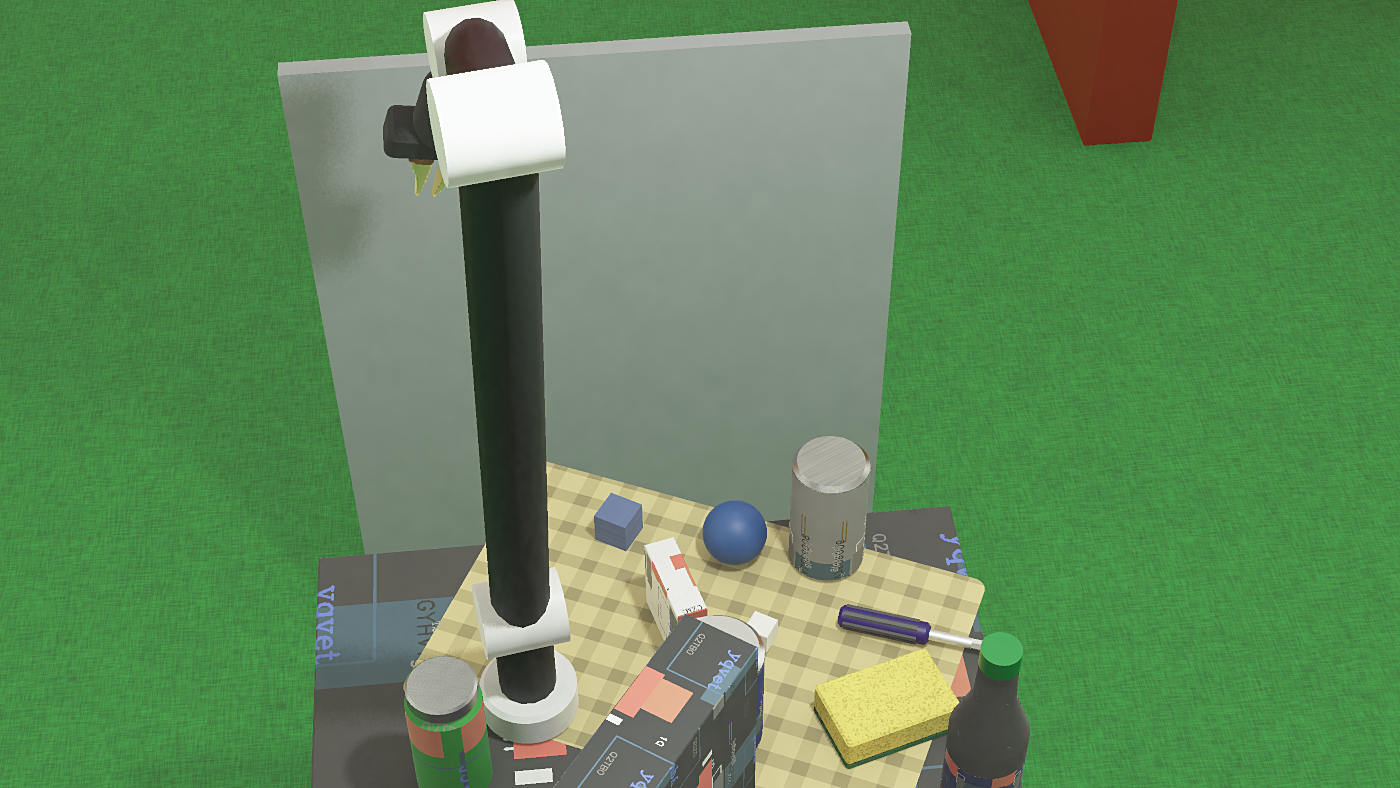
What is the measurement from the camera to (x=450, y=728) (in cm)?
155.9

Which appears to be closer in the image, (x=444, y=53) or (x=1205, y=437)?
(x=444, y=53)

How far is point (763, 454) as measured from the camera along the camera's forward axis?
230.7 cm

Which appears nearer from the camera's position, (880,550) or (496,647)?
(496,647)

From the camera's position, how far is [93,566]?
102.33 inches

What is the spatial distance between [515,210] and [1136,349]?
6.038ft

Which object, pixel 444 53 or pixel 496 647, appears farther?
pixel 496 647

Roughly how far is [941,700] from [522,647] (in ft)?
1.128

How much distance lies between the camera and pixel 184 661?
249.2 cm

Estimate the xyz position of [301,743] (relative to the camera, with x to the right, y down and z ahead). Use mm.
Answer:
(-466, 409, 2406)

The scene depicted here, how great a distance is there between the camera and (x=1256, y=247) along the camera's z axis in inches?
119.01

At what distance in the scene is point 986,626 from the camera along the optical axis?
252.4 cm

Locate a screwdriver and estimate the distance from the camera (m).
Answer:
(898, 627), 1.737 m

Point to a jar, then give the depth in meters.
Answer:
(447,725), 1.558 meters

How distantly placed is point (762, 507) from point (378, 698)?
751 mm

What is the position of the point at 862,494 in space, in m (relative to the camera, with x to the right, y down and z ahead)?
(0.137, 0.085, 1.732)

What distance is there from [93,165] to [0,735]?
3.519ft

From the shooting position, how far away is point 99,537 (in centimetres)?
263.3

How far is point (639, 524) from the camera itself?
1.831m
